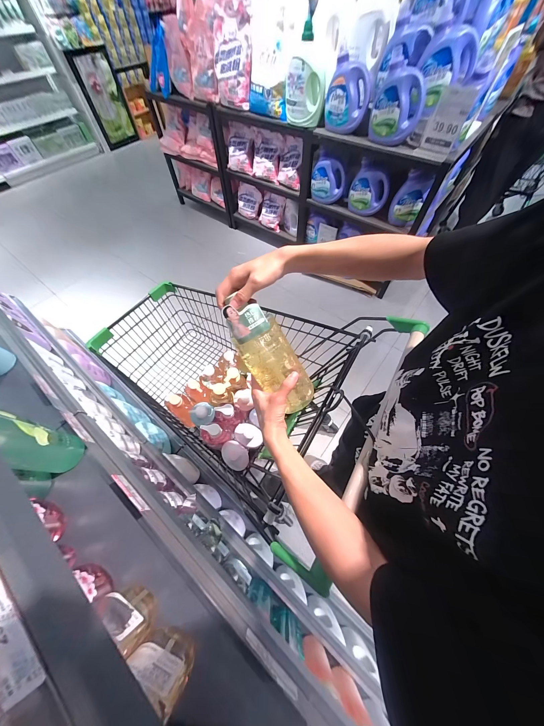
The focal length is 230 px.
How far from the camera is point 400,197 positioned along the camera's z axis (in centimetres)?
129.2

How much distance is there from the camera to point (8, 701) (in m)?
0.135

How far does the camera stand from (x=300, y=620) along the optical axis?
626mm

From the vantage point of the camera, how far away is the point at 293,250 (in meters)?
0.367

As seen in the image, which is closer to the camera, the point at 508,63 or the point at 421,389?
the point at 421,389

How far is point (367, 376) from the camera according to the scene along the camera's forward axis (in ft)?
4.897

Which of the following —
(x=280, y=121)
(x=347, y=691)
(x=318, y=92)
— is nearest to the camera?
(x=347, y=691)

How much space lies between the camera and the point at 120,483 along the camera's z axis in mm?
476

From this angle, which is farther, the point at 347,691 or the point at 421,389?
the point at 347,691

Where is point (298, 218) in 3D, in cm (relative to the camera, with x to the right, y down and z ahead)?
(20.5, -111.3, 178.5)

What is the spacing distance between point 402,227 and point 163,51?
6.237 ft

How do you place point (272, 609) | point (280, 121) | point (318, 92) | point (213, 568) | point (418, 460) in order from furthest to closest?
point (280, 121) > point (318, 92) > point (272, 609) > point (213, 568) > point (418, 460)

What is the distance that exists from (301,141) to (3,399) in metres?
1.948

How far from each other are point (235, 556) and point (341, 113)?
199.5 cm

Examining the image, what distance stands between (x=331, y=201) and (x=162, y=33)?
1439 mm

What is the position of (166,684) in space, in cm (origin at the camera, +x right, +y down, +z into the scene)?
(-13.0, 39.4, 28.4)

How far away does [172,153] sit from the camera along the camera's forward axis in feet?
6.800

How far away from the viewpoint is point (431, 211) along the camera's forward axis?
1.561 metres

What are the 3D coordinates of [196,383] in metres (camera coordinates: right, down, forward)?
(-0.240, 0.065, 0.737)

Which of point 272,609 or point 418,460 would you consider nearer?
point 418,460

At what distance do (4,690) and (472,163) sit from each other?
104.27 inches

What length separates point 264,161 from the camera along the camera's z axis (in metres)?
1.668

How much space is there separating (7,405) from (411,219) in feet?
6.384
